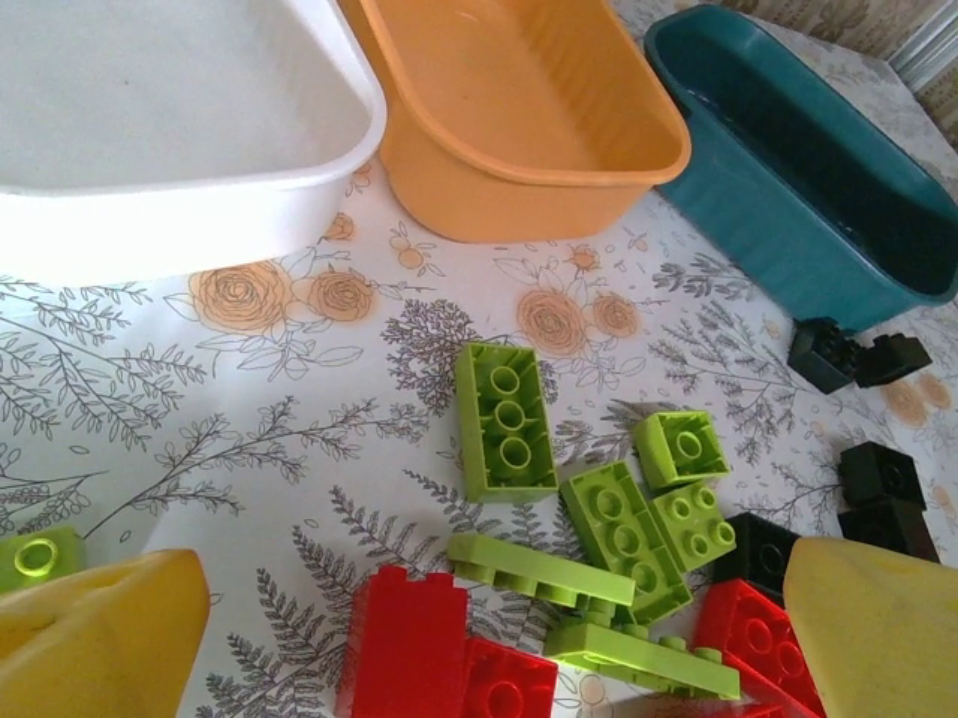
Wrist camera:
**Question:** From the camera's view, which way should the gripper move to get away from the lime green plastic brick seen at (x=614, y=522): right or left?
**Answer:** Left.

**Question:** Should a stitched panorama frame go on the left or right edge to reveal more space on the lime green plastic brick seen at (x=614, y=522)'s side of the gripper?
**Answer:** Right.

